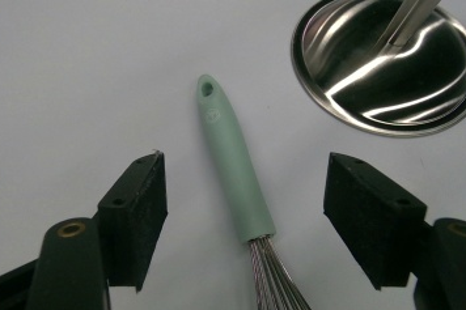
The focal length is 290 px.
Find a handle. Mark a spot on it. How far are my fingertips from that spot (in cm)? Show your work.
Where the fingertips would meet: at (240, 176), depth ≈ 11.4 cm
Handle: at (253, 221), depth ≈ 16.1 cm
Forward = object depth − fingertip depth = 16.1 − 11.4 = 4.7 cm
Right of the fingertips ≈ 1.1 cm
Down from the fingertips ≈ 2.9 cm
Straight-line distance = √(forward² + right² + down²) = √(4.7² + 1.1² + 2.9²) = 5.6 cm
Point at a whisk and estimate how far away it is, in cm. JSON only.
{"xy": [280, 298], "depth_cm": 15.2}
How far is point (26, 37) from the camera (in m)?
0.254
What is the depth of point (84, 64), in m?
0.240
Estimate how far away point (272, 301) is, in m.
0.153
